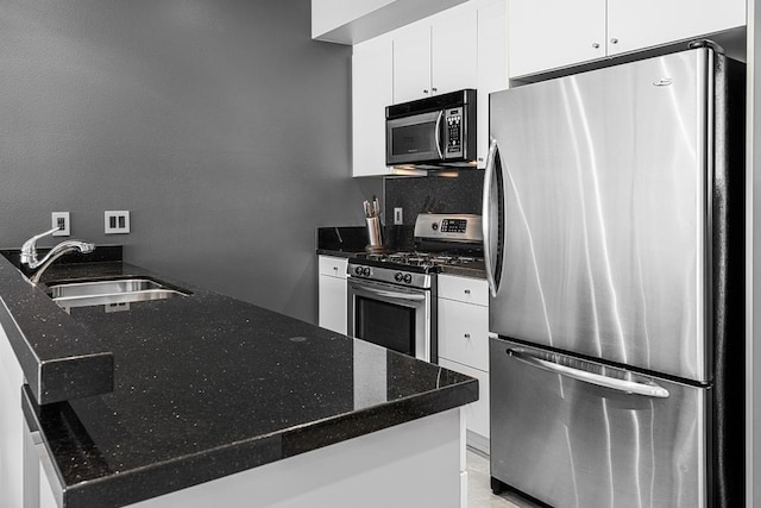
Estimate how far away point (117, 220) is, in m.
3.168
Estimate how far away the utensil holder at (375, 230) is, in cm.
396.9
